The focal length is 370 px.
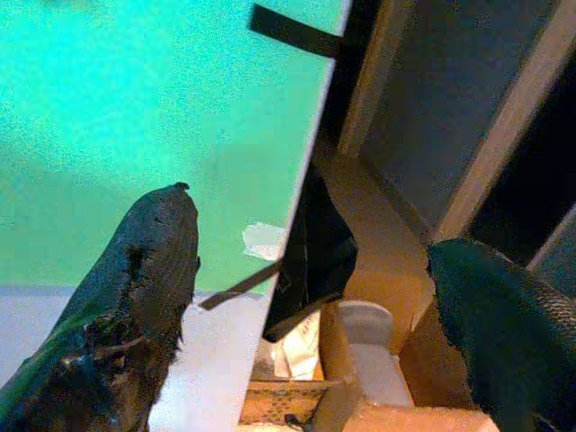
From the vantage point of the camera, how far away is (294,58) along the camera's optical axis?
270mm

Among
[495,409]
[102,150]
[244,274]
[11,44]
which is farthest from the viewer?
[244,274]

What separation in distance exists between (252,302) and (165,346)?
1.139 feet

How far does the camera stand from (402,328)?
0.938 m

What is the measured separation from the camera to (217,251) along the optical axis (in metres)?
0.356

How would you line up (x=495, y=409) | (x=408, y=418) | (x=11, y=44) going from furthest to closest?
(x=408, y=418) → (x=11, y=44) → (x=495, y=409)

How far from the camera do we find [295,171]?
323 millimetres

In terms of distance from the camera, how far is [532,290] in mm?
67

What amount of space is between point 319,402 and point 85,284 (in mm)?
846

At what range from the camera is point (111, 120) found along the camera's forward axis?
0.894 feet

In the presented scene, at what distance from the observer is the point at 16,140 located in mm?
269

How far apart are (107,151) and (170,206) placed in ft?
0.776

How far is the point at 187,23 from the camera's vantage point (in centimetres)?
24.7

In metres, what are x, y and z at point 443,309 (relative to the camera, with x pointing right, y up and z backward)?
(0.040, -0.024, -0.091)

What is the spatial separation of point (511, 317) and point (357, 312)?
835 millimetres

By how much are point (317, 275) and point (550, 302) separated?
45.6 centimetres

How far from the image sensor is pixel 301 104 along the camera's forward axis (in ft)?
0.955

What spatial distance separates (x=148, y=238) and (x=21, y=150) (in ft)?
0.898

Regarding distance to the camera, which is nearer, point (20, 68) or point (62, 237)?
point (20, 68)

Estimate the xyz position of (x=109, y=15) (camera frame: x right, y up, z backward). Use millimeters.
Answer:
(-118, 131, -237)

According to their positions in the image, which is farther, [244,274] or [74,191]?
[244,274]

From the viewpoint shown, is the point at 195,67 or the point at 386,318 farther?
the point at 386,318

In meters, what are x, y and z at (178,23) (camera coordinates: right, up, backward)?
(-0.074, 0.130, -0.246)
